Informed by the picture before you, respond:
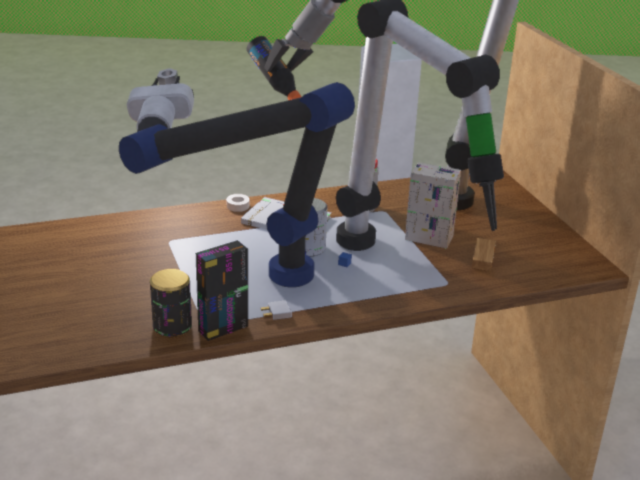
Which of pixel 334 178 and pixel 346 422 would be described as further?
pixel 334 178

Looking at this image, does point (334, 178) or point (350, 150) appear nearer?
point (334, 178)

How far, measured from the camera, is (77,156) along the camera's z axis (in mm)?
3882

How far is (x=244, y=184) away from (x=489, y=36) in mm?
1823

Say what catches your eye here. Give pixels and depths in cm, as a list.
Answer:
- block (483, 254): 199.4 cm

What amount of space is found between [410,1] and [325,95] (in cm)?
373.9

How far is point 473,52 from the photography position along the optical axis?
5.30 meters

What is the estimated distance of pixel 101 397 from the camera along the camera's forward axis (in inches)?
99.36

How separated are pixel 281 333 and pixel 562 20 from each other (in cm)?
403.9

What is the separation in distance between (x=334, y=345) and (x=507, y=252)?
0.86 meters

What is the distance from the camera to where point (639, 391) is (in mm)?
2626

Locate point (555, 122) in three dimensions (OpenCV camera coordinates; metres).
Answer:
(0.554, -0.276, 2.169)

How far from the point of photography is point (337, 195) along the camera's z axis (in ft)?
6.59

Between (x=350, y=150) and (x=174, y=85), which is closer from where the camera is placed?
(x=174, y=85)

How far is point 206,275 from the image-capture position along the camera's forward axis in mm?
1651

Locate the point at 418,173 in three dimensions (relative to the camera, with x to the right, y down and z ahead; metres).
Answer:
(0.214, -0.144, 2.000)

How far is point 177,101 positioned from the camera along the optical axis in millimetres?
1832

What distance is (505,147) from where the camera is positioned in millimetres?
2407
